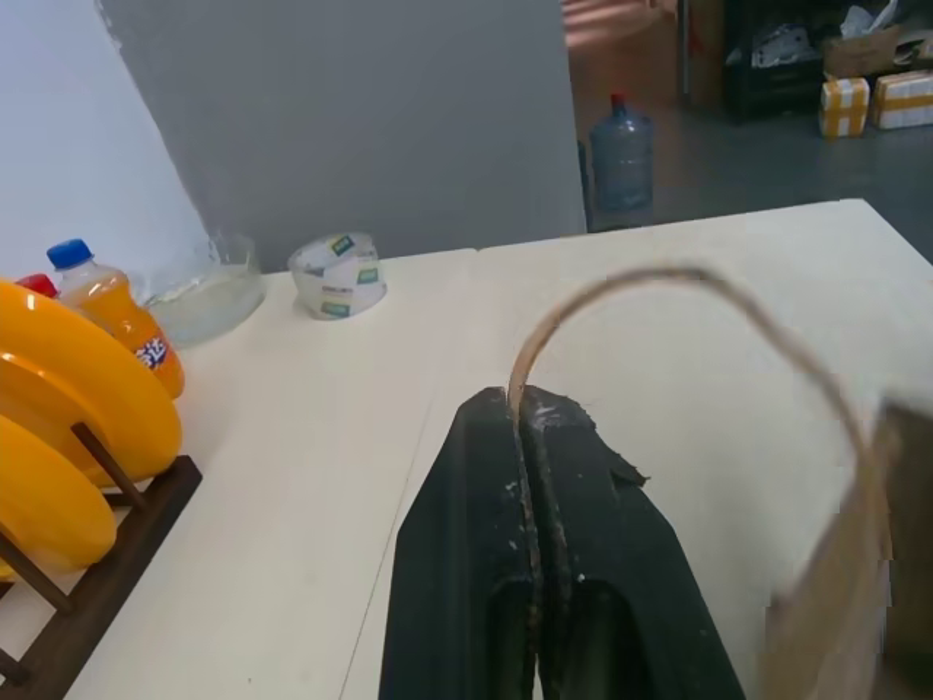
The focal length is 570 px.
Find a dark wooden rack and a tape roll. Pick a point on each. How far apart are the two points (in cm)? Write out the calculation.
Dark wooden rack: pixel (117, 575), depth: about 34.2 cm
Tape roll: pixel (338, 274), depth: about 56.1 cm
Offset in the image plane: about 22.9 cm
Depth offset = 56.1 - 34.2 = 21.9 cm
Total distance = sqrt(offset in the image plane^2 + depth offset^2) = sqrt(22.9^2 + 21.9^2) = 31.7 cm
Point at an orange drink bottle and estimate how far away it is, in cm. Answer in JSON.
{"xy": [108, 314], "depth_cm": 46.4}
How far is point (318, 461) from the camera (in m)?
0.416
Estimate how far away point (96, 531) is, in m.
0.306
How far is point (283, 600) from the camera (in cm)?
32.4
